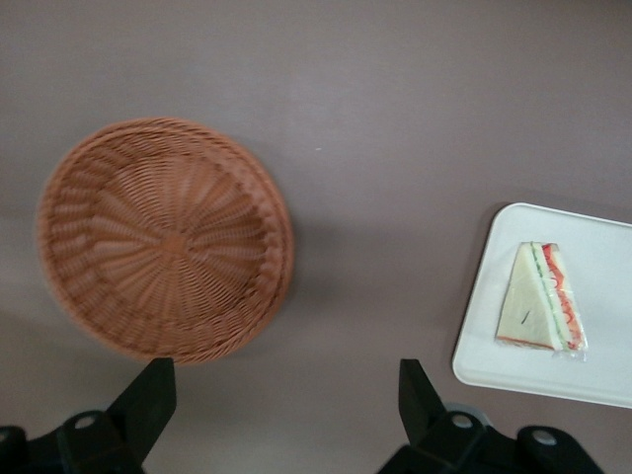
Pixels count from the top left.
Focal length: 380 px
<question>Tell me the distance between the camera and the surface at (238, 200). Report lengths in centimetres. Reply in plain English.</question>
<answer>47.4 cm from the camera.</answer>
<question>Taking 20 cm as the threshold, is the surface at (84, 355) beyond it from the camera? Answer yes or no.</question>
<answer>Yes</answer>
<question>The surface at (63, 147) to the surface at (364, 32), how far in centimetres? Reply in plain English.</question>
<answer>Looks like 38.8 cm.</answer>
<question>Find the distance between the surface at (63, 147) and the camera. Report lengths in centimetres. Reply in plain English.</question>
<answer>The camera is 46.3 cm from the surface at (63, 147).</answer>
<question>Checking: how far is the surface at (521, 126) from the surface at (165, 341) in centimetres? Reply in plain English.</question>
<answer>Approximately 52.6 cm.</answer>
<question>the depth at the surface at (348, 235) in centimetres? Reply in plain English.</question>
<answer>50.0 cm.</answer>
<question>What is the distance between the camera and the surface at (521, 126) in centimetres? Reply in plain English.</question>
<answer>Close to 48.0 cm.</answer>
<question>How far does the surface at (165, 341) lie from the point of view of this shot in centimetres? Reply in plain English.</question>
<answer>I'd say 48.5 cm.</answer>
